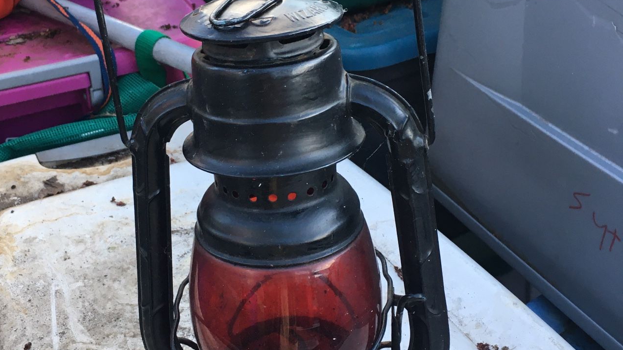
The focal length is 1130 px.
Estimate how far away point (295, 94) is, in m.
0.564
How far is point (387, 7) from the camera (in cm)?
113.5
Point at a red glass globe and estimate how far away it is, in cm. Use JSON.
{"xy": [285, 321], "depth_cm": 59.9}
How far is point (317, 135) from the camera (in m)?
0.575
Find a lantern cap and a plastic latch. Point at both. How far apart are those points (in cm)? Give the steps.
Lantern cap: at (261, 16), depth ≈ 55.9 cm
Plastic latch: at (26, 79), depth ≈ 105.4 cm
Offset in the image plane ≈ 22.3 cm
Depth offset = 105.4 - 55.9 = 49.5 cm
Total distance = √(offset in the image plane² + depth offset²) = √(22.3² + 49.5²) = 54.3 cm
